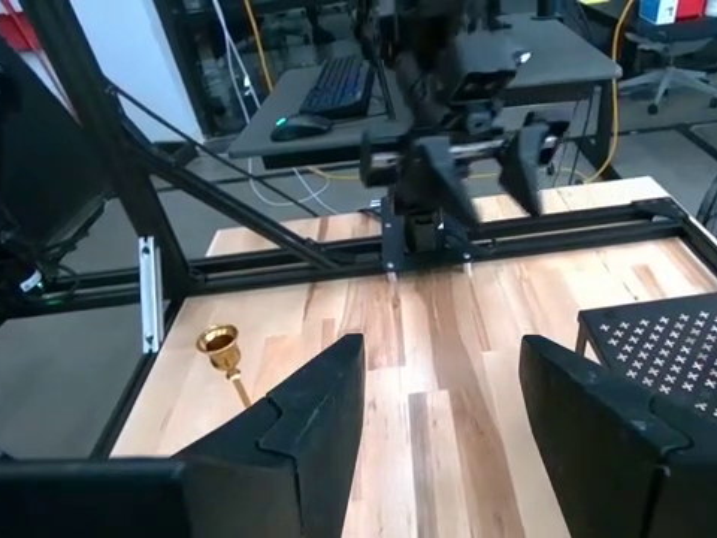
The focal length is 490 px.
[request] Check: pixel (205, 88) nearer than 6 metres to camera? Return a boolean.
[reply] True
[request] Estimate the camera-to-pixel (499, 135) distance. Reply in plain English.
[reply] Roughly 0.39 metres.
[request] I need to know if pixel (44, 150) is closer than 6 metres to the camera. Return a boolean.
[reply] True
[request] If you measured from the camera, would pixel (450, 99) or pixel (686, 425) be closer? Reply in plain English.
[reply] Pixel (686, 425) is closer.
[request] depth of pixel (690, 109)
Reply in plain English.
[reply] About 2.96 metres.
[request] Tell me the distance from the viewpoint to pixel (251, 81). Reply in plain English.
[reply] Roughly 3.42 metres from the viewpoint.
